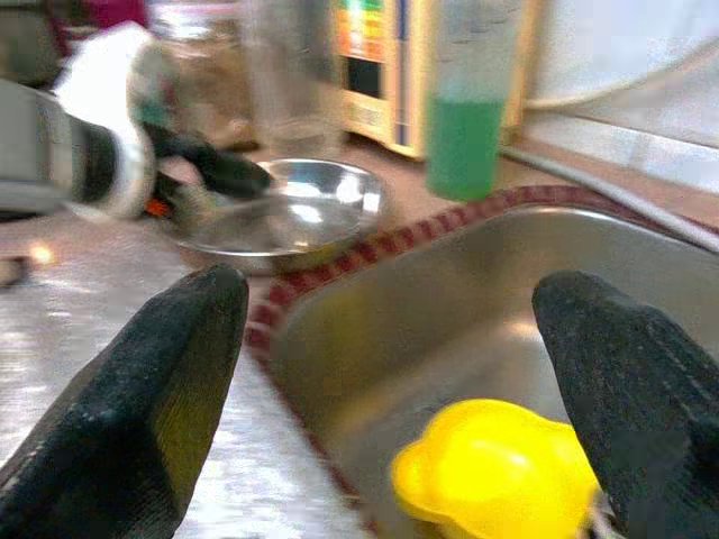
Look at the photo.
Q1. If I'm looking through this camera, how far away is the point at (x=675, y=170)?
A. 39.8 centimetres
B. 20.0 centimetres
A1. A.

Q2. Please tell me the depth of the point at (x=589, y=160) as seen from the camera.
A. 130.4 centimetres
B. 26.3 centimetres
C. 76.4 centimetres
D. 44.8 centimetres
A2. D.

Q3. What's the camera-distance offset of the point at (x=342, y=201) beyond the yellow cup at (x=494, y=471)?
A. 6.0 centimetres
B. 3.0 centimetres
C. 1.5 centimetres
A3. A.

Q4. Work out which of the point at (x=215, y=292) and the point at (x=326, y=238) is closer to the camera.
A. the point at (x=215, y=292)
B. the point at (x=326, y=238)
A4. A.

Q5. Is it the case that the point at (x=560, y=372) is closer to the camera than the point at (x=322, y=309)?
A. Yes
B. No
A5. A.

